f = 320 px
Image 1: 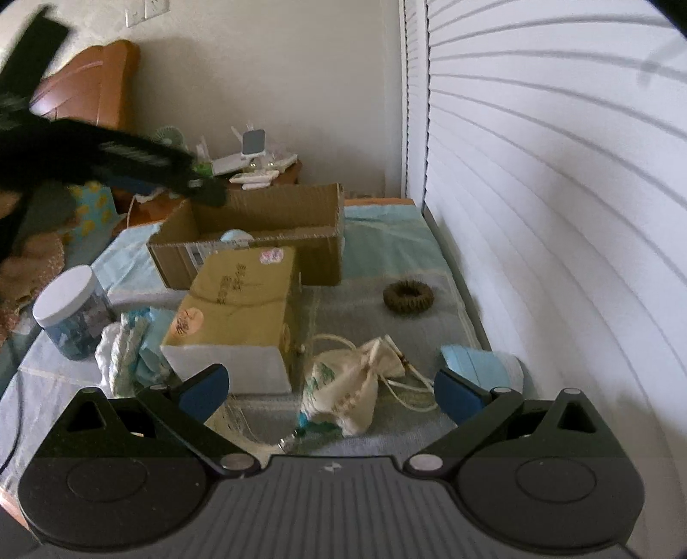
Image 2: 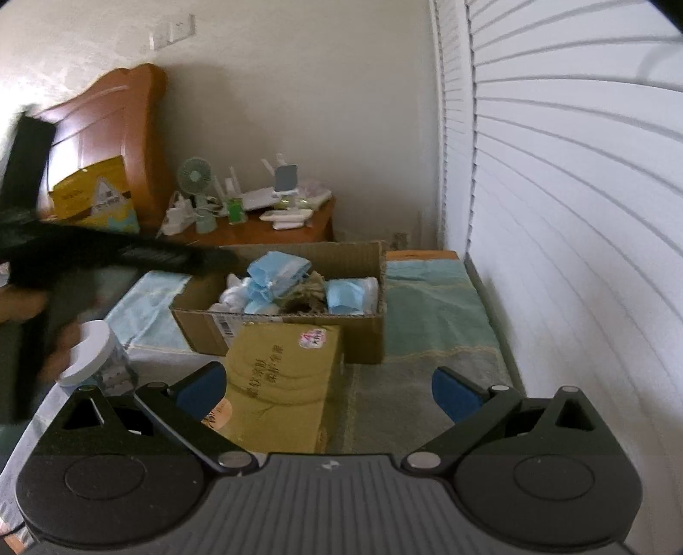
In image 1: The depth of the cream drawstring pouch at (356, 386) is 8.1 in.
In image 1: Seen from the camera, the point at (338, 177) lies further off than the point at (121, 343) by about 30.6 in.
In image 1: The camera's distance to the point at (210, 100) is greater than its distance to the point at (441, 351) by 23.5 in.
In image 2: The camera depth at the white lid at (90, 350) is 9.9 in.
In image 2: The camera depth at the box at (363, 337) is 11.2 in.
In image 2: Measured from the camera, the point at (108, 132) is 30.6 in away.
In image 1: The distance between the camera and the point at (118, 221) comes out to 31.2 in.
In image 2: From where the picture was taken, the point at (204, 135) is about 35.7 in away.
